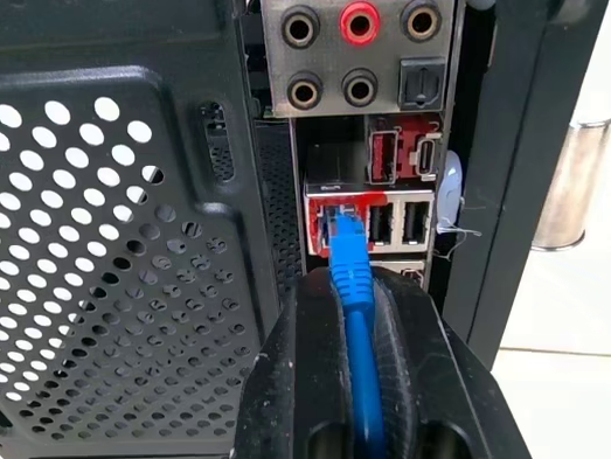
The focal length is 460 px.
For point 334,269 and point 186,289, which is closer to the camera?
point 334,269

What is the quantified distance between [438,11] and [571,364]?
0.636 ft

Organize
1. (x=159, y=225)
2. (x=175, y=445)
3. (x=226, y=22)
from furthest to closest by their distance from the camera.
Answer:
(x=175, y=445)
(x=159, y=225)
(x=226, y=22)

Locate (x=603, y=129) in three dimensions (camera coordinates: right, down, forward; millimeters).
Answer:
(165, -56, 256)

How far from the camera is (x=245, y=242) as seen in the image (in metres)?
0.115

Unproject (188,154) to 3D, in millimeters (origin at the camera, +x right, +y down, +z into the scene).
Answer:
(-26, -16, 102)

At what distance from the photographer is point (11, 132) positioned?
0.316ft

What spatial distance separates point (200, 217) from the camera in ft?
0.361

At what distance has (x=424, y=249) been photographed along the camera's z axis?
0.119 metres

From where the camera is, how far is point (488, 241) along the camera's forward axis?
0.117 m

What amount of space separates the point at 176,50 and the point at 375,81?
39mm

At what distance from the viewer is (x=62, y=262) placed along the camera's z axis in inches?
4.65

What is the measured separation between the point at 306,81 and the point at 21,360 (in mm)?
125

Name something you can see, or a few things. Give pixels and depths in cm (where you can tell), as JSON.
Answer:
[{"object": "port", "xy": [337, 217], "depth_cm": 11.0}, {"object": "blue ethernet cable", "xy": [355, 346]}]

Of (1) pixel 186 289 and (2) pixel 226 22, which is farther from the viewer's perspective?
(1) pixel 186 289

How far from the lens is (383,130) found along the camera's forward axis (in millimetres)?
102

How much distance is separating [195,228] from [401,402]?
0.068 m

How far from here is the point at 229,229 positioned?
11.2 cm
